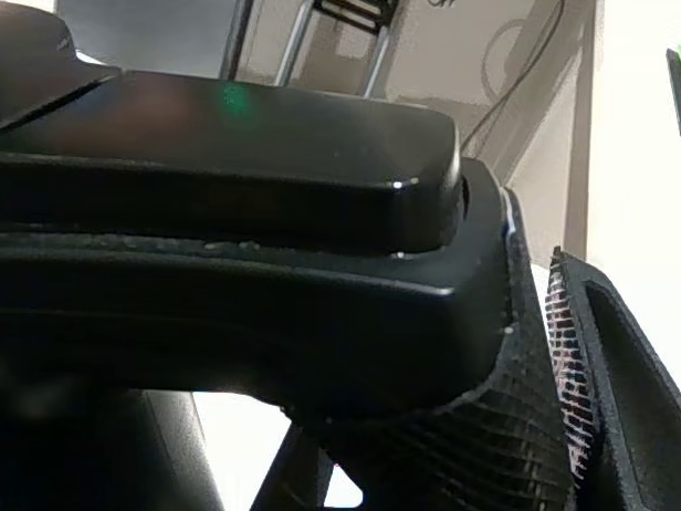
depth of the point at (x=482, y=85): 1.5 metres.
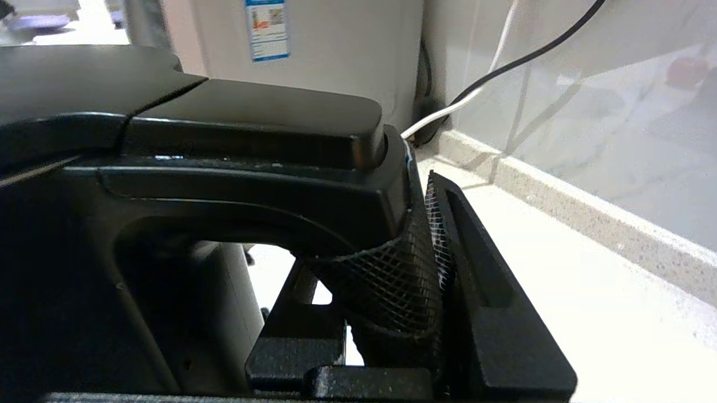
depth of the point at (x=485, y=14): 0.5 metres.
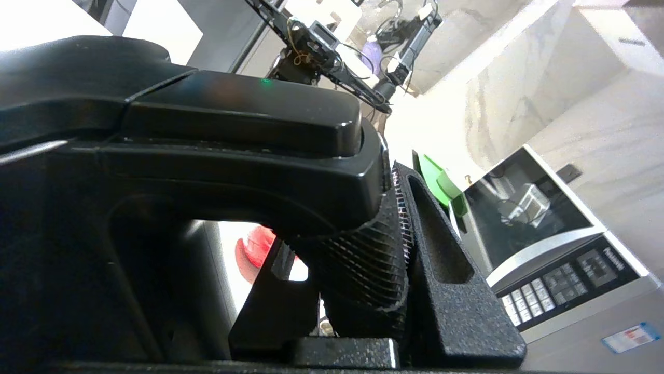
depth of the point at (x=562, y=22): 1.2 metres.
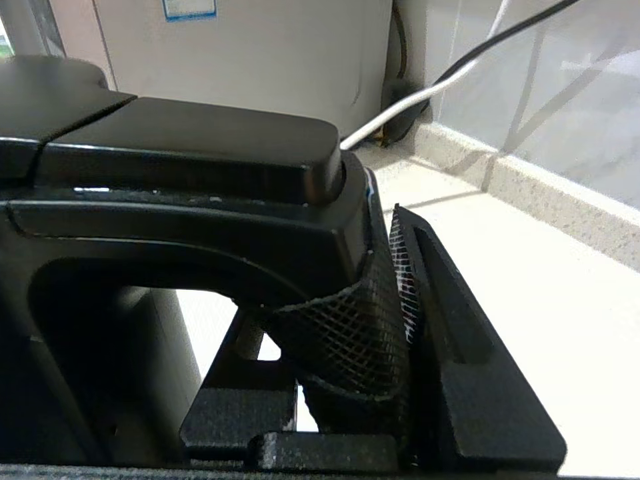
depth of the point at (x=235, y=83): 0.4 metres.
